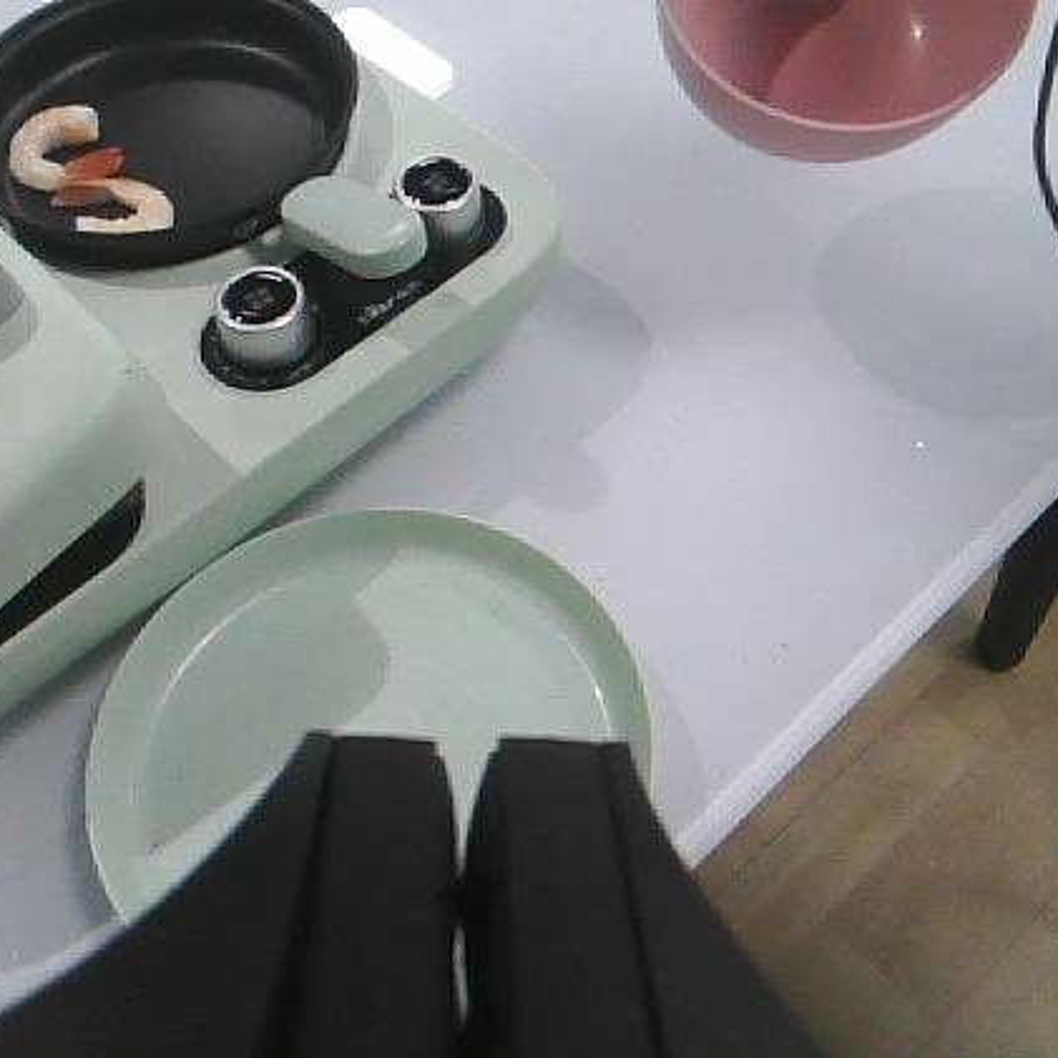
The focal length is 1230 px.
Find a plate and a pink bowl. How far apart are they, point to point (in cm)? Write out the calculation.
Plate: pixel (430, 627), depth ~ 43.6 cm
Pink bowl: pixel (823, 81), depth ~ 46.3 cm
Difference in the image plane ~ 24.9 cm
Depth difference = 46.3 - 43.6 = 2.7 cm
Total distance = sqrt(difference in the image plane**2 + depth difference**2) = sqrt(24.9**2 + 2.7**2) = 25.0 cm
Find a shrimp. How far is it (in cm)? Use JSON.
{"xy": [56, 126], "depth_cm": 51.1}
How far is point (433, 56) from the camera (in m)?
0.625
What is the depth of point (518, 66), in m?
0.615
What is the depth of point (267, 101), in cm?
52.7
